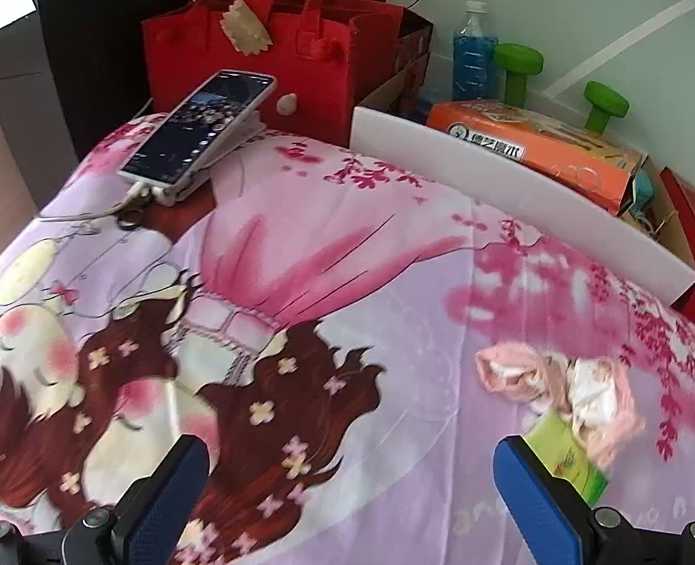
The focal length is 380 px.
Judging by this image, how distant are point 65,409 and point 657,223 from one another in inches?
26.13

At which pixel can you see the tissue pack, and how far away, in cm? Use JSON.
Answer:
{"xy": [572, 457], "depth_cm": 17.0}

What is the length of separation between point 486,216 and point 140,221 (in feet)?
0.956

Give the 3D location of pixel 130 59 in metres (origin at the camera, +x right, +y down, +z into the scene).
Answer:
(-0.294, -0.323, 0.396)

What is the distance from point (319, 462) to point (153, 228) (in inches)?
8.27

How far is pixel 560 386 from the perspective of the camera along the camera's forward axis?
0.600 ft

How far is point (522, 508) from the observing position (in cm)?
8.0

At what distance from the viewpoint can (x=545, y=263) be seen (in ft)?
0.961

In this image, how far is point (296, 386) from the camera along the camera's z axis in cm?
20.3

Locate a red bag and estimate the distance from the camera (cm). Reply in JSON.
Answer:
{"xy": [258, 48], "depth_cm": 35.5}

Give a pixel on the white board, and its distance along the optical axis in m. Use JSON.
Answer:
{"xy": [522, 202], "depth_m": 0.336}

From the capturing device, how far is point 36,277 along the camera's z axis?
0.681ft

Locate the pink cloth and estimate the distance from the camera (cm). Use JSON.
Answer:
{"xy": [559, 383], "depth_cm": 18.3}

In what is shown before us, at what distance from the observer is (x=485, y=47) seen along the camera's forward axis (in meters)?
0.451

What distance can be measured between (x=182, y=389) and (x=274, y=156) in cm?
23.2

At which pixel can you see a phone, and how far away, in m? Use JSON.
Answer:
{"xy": [196, 128], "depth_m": 0.303}

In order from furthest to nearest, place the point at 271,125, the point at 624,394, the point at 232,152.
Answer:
the point at 271,125 → the point at 232,152 → the point at 624,394

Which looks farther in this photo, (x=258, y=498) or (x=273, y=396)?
(x=273, y=396)

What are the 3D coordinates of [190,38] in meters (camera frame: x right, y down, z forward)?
(-0.185, -0.303, 0.360)

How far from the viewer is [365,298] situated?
246 millimetres

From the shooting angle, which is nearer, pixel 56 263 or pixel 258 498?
pixel 258 498

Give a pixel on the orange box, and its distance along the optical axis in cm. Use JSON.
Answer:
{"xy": [535, 143], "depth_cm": 33.6}

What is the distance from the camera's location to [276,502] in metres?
0.162
